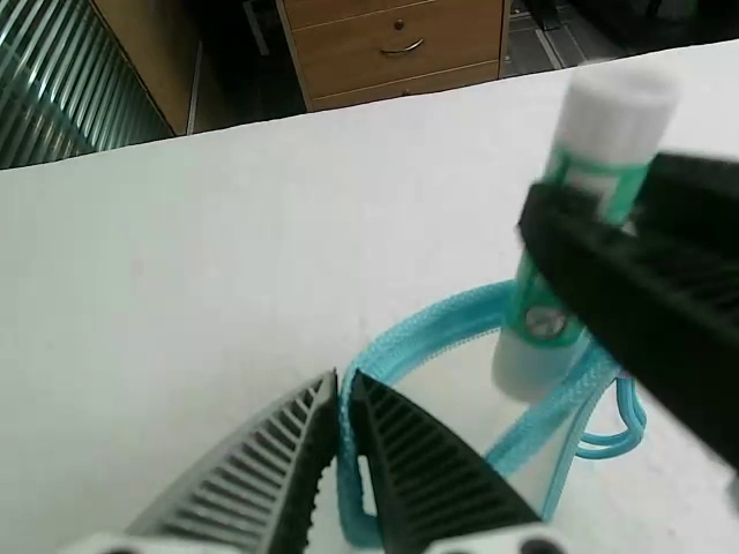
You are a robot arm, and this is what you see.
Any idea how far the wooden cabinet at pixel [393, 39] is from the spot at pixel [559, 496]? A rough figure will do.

about 115 centimetres

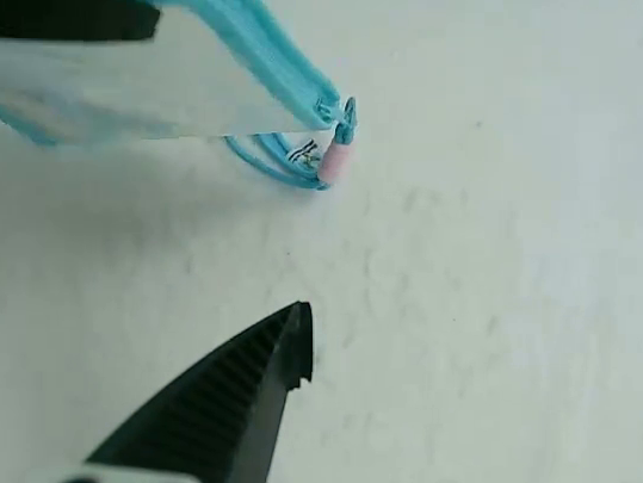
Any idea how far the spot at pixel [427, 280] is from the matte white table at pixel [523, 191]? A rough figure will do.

about 9 centimetres

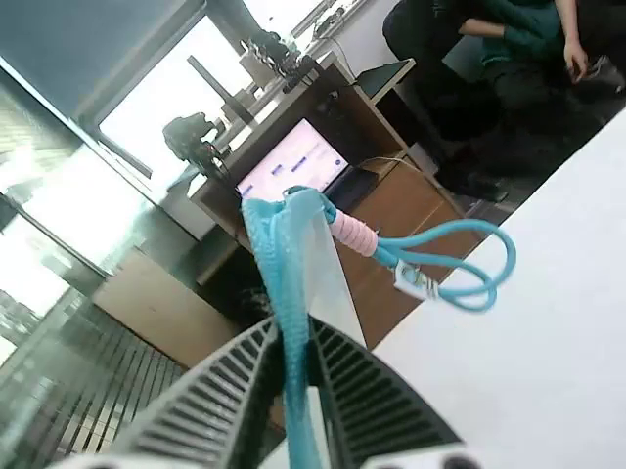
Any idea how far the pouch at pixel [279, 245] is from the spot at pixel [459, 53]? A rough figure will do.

about 200 centimetres

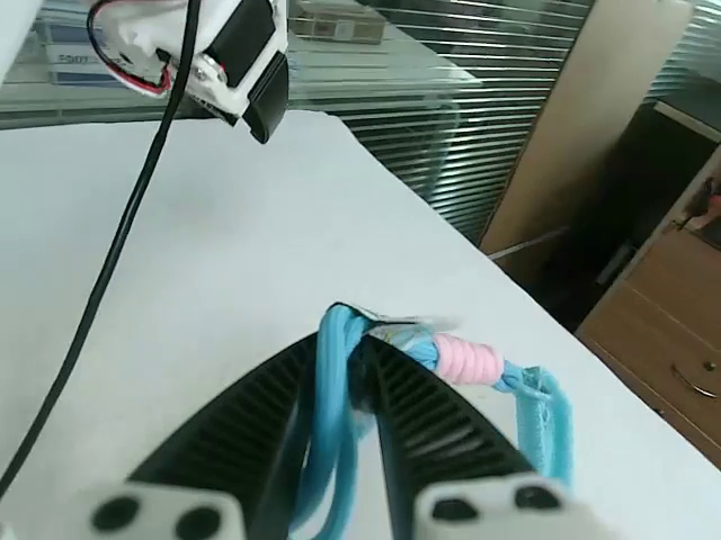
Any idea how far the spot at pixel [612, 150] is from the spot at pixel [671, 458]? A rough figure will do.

about 115 centimetres

